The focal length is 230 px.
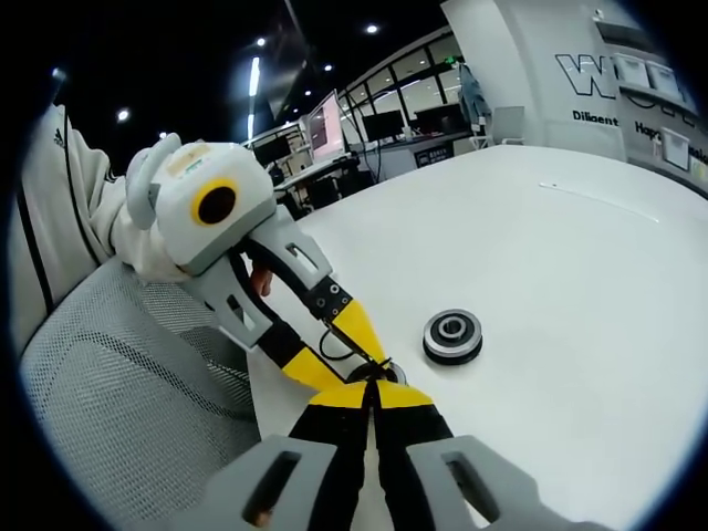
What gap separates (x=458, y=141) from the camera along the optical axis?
2010 millimetres

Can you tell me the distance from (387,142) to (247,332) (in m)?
2.89

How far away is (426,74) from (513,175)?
3.79m

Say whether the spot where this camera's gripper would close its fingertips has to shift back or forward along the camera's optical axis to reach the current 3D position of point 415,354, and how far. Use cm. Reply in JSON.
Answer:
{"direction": "forward", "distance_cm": 4.0}

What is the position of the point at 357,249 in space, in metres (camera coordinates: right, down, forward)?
(-0.011, -0.033, 0.346)

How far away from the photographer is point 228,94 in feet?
8.32

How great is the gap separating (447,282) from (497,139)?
244.1 cm

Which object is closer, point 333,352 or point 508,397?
point 508,397

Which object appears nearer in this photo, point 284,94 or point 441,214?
point 441,214

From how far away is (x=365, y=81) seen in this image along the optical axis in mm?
3683

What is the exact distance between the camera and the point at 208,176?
8.7 cm

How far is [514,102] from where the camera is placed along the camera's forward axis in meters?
1.45

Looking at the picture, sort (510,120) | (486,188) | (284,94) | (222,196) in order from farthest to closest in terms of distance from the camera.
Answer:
(510,120)
(284,94)
(486,188)
(222,196)

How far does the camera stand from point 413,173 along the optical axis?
701 mm

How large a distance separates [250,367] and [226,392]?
4.4 centimetres

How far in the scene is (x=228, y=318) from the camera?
122 mm

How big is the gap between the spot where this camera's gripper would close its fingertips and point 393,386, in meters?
0.03

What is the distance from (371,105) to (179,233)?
5310 millimetres

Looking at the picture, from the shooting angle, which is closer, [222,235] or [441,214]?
[222,235]

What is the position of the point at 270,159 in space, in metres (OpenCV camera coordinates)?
(-1.515, -1.792, 3.229)

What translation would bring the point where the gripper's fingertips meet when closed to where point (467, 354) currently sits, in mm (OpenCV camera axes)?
(63, -7, 12)

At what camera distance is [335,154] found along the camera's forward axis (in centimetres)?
73.7

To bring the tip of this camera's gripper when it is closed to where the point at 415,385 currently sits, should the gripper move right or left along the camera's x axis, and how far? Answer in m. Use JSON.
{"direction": "right", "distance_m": 0.030}

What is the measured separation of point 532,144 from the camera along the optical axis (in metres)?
1.51

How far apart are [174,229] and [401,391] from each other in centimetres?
13.4

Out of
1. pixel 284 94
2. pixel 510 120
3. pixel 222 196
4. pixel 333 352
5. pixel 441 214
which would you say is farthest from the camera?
pixel 510 120

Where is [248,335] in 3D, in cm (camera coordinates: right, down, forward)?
(-6.8, 3.7, 12.1)
